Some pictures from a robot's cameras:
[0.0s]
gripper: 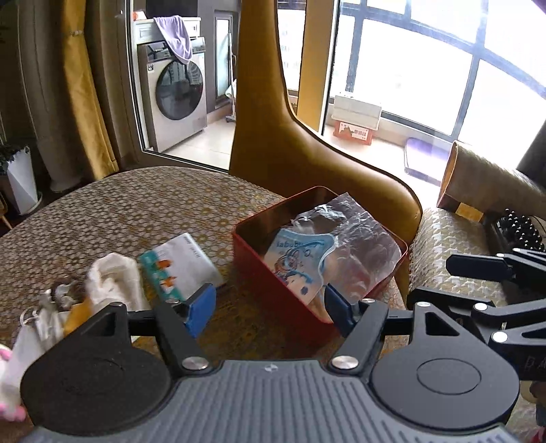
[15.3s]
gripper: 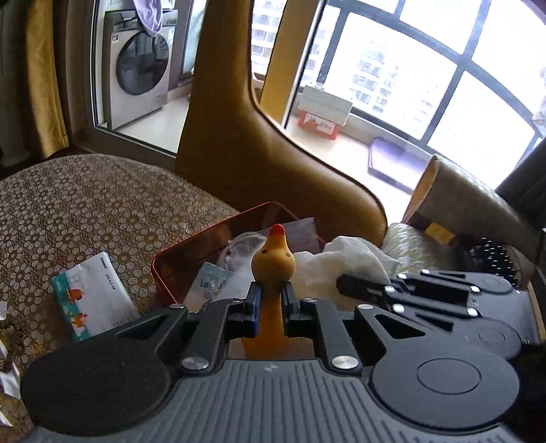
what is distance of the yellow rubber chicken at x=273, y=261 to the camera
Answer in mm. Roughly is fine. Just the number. 151
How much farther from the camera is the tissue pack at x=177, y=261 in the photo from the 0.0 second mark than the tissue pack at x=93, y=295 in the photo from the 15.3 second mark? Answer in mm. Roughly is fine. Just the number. 113
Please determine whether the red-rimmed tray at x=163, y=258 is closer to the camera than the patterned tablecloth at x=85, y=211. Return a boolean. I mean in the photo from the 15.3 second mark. true
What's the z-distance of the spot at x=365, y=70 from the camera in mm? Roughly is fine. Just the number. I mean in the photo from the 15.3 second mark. 1807
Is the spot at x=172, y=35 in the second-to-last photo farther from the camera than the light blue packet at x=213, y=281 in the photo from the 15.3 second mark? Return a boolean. true
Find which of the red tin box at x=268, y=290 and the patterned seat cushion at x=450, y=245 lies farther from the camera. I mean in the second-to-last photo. patterned seat cushion
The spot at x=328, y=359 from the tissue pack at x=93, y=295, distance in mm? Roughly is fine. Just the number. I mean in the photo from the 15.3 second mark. 266
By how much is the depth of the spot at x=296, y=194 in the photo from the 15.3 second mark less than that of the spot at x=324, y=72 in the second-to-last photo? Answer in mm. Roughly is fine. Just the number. 137
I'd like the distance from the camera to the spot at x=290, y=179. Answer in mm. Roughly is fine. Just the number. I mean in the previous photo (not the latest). 737
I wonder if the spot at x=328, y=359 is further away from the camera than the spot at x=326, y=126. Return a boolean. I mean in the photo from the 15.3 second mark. false
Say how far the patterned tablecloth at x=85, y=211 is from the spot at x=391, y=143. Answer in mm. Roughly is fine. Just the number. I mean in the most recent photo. 2398
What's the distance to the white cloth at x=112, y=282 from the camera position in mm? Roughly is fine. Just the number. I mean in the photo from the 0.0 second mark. 286
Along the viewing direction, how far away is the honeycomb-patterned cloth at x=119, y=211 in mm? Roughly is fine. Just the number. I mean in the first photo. 442
